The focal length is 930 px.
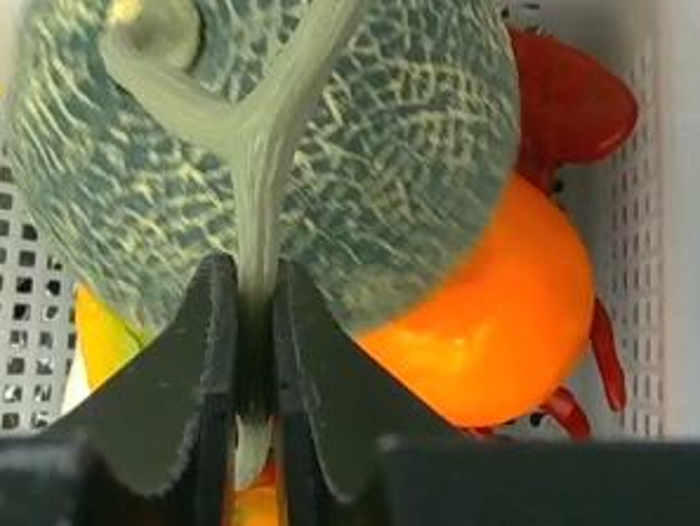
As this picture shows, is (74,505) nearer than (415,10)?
Yes

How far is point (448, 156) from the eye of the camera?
19.5 centimetres

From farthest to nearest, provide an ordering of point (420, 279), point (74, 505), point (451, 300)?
point (451, 300), point (420, 279), point (74, 505)

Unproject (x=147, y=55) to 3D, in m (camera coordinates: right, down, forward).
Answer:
(-0.039, -0.040, 0.173)

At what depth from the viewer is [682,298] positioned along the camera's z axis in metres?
0.245

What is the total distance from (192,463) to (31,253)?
0.993 feet

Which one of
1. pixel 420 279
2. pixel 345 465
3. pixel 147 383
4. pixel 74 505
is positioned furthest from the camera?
pixel 420 279

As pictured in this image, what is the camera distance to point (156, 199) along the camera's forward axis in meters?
0.177

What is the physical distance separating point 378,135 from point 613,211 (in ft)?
0.441

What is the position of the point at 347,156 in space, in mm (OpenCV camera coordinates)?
(-1, -21, 181)

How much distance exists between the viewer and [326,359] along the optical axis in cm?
10.2

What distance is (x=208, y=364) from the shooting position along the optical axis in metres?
0.100

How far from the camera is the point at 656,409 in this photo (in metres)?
0.255

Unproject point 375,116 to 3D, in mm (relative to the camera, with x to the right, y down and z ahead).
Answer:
(5, -29, 182)

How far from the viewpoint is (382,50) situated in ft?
0.588

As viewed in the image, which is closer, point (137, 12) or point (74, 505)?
point (74, 505)

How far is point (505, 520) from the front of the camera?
0.034m

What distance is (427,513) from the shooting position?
0.039 m

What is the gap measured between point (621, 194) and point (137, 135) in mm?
168

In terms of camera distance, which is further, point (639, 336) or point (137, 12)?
point (639, 336)

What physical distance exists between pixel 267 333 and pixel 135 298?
0.065 m

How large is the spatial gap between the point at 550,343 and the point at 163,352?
17.6cm

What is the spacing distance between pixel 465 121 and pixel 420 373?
0.295ft
